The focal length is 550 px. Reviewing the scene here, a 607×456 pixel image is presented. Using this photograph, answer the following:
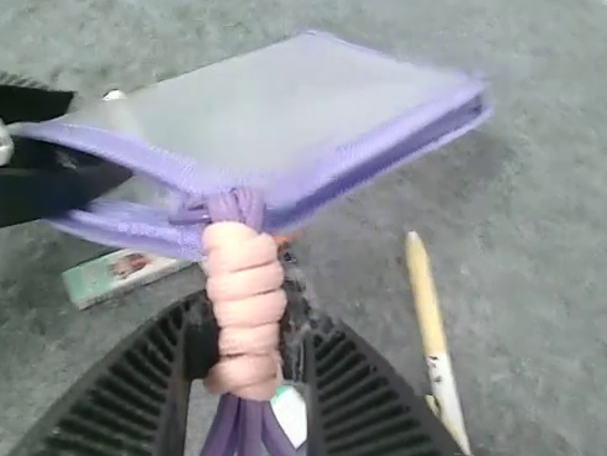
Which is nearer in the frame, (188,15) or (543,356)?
(543,356)

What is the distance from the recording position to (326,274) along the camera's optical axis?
30.1 cm

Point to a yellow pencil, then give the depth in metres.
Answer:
[429, 316], 0.293 metres

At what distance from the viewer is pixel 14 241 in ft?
0.915

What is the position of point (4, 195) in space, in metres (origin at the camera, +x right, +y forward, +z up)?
(-0.097, 0.178, 0.010)

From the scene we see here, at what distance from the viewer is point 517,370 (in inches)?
11.57

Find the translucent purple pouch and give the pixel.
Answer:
(289, 108)

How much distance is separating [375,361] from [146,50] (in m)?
0.308

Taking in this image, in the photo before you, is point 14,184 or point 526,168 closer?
point 14,184

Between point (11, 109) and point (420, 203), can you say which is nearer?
point (11, 109)

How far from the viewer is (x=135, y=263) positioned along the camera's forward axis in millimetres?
269

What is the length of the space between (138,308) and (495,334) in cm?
18.7

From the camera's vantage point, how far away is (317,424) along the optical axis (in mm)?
92

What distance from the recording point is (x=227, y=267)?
12.1 cm

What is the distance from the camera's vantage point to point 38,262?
0.907 feet

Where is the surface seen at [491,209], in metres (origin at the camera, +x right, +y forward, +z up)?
(0.114, 0.340, 0.011)

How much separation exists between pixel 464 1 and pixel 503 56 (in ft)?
0.190

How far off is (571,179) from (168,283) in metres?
0.260

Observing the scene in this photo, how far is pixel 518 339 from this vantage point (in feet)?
0.992
